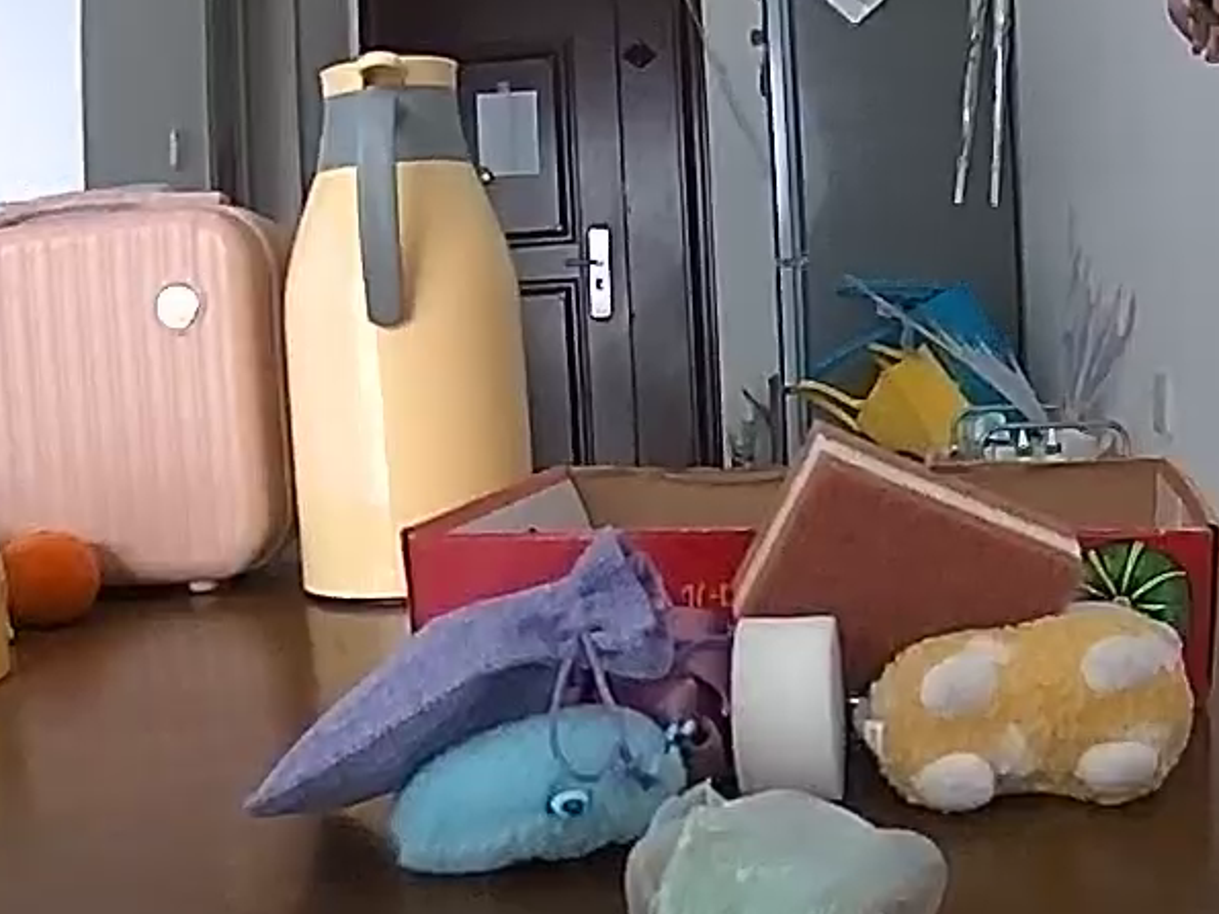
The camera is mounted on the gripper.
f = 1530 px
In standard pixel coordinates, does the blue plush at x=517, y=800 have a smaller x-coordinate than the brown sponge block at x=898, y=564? Yes
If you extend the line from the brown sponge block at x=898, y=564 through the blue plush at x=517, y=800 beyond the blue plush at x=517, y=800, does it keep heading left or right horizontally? Left
